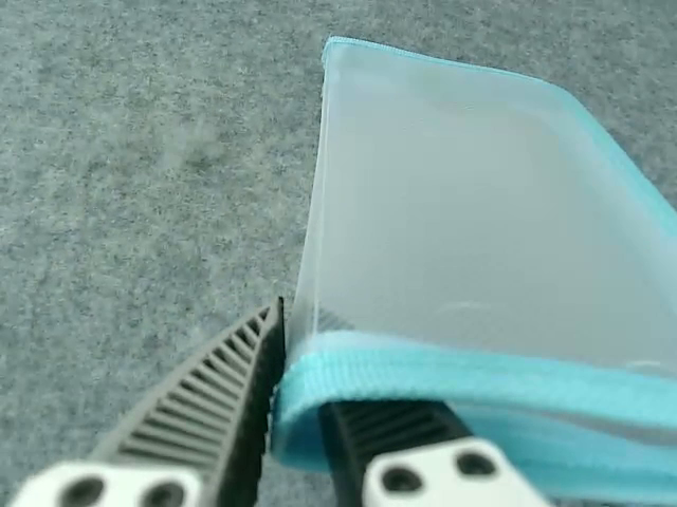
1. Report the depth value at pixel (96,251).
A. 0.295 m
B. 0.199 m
B
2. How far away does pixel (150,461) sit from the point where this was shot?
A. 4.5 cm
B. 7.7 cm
B
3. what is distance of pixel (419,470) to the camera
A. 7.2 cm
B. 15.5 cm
A
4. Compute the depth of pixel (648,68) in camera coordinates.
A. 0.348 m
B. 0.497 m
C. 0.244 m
C
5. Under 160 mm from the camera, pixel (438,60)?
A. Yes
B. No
B
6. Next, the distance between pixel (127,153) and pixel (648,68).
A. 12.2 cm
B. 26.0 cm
B
